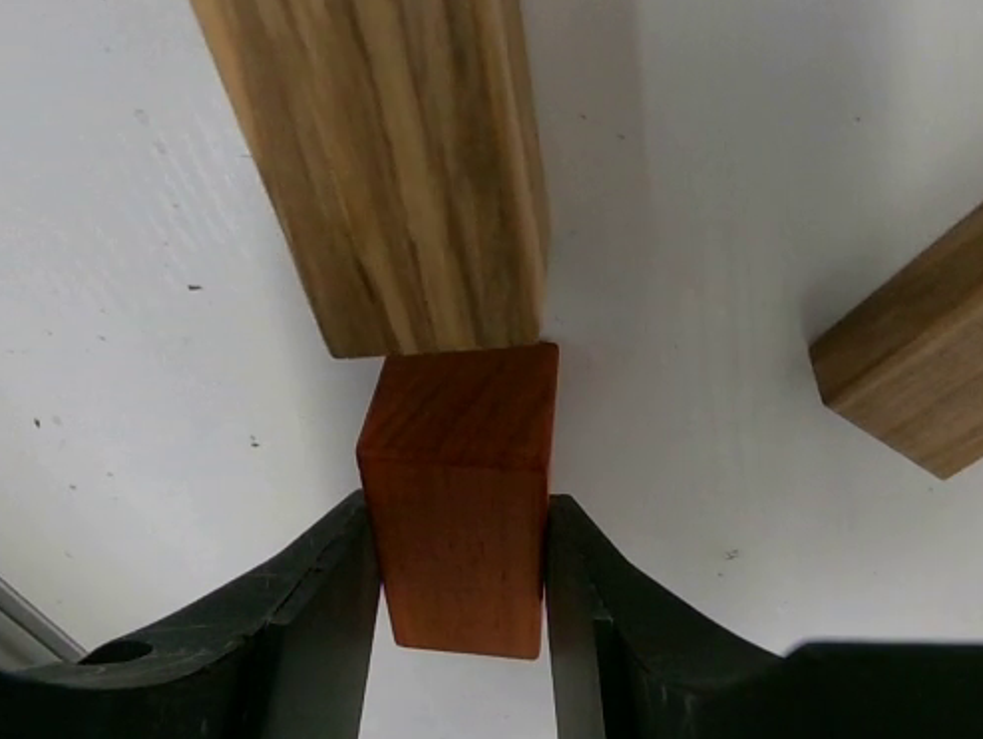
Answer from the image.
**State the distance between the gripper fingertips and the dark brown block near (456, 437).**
32mm

